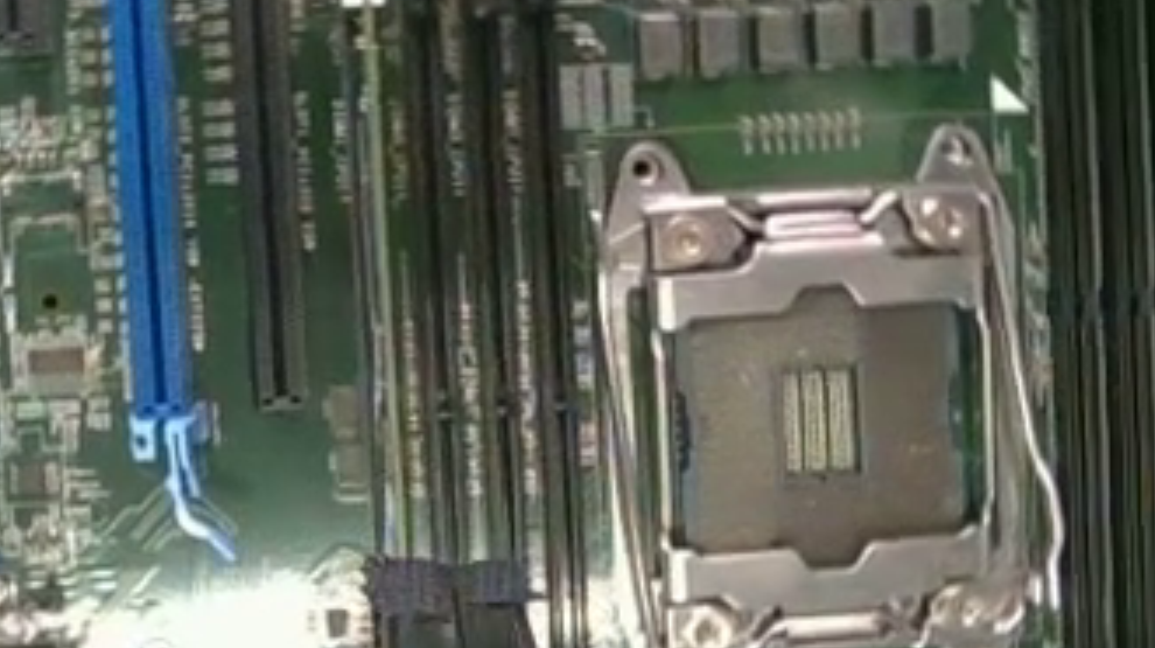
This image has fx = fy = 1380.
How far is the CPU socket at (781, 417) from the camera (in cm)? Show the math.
True span ≈ 7.7 cm
Endpoints: (607, 428), (1026, 403)
Span in the image = √((1026 − 607)² + (428 − 403)²) = 420 px
Depth = focal length × true span / span in the image = 1380 × 7.7 / 420 = 25.3 cm
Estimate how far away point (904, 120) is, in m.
0.248
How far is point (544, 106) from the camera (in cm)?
24.1
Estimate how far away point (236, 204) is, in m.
0.244
